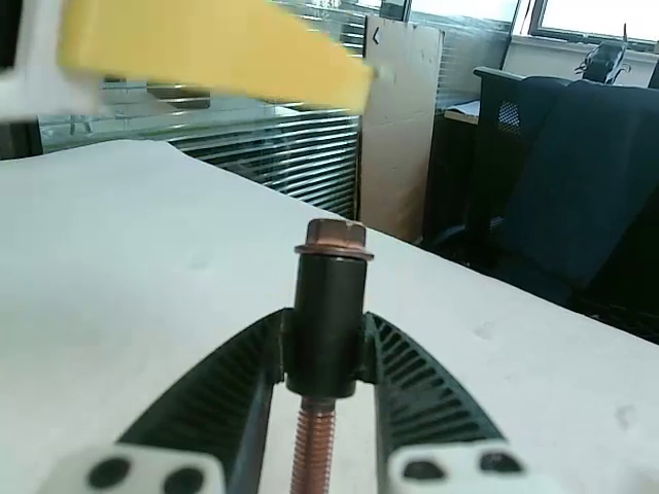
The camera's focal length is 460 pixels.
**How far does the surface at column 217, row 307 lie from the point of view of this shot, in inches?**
14.6 in

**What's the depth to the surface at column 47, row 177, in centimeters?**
55.0 cm

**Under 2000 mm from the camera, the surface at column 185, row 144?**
yes

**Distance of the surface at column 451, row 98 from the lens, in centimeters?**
201.7 cm

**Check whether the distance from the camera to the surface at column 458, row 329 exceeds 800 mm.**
no

